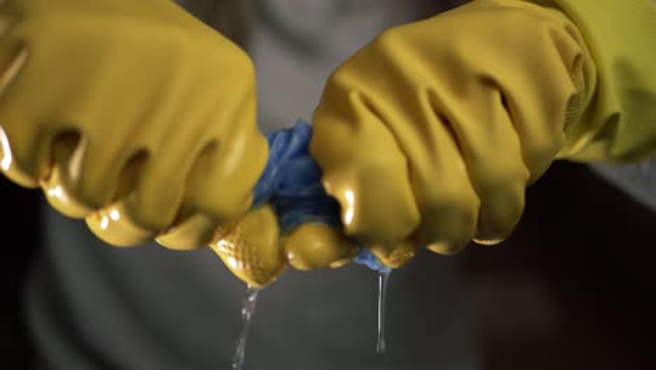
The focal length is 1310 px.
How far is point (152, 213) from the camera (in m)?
0.496
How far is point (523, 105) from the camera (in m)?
0.555
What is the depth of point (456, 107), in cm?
54.5
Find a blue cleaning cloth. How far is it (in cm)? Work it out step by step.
Location: (300, 187)
Endpoints: (267, 136), (373, 269)
Apparent span = sqrt((373 - 267)^2 + (269 - 136)^2) = 170 px
Real span ≈ 7.0 cm
Depth = focal length * real span / apparent span = 1310 * 7.0 / 170 = 53.9 cm
